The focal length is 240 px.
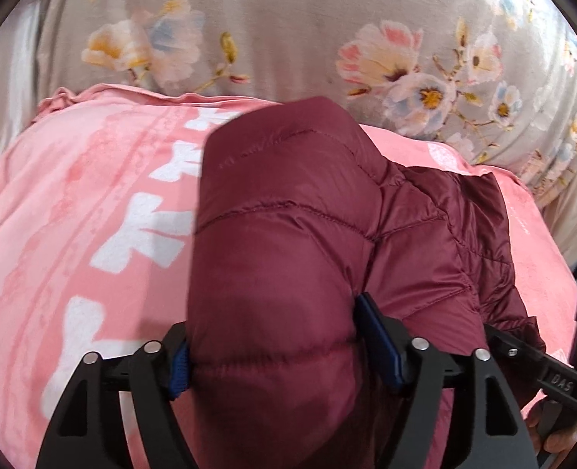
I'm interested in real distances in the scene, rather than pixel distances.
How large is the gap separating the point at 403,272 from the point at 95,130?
412 mm

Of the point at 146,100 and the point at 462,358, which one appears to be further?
the point at 146,100

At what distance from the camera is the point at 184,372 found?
0.072 m

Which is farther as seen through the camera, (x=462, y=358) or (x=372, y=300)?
(x=372, y=300)

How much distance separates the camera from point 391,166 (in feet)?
0.582

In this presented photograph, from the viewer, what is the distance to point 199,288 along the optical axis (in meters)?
0.095

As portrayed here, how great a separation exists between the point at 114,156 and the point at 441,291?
390mm

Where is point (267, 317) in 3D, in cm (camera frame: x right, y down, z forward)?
(-0.7, 2.9, 8.0)

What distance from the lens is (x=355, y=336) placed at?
9.7 centimetres

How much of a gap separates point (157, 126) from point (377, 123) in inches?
19.21

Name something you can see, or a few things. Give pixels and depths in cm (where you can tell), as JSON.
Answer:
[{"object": "maroon jacket", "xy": [285, 262], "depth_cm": 9.3}, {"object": "floral bedsheet", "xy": [292, 43], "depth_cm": 34.4}, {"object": "pink blanket", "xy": [73, 216]}]

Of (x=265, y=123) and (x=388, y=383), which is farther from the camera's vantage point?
(x=265, y=123)

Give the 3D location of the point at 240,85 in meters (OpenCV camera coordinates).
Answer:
(-0.100, -0.314, 0.422)

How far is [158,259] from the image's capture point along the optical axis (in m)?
0.187

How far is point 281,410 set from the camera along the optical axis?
0.213 ft

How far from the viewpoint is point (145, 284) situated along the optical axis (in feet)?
0.544

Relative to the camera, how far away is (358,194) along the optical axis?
0.134 meters

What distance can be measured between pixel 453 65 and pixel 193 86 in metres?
0.598
